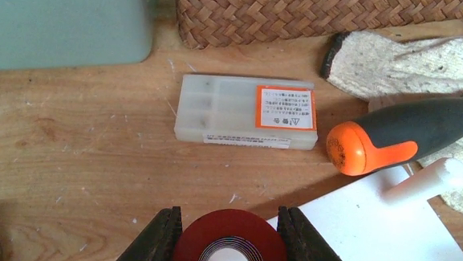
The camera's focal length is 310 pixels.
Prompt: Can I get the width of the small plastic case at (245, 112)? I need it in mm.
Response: 52 mm.

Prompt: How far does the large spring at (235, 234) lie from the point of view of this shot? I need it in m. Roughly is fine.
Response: 0.09 m.

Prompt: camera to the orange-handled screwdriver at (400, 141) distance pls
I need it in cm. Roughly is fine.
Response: 18 cm.

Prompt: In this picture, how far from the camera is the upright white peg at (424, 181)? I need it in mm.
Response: 148 mm.

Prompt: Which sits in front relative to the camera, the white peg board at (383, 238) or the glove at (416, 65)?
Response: The white peg board.

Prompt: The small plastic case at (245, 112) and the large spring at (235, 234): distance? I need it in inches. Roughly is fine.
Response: 5 in.

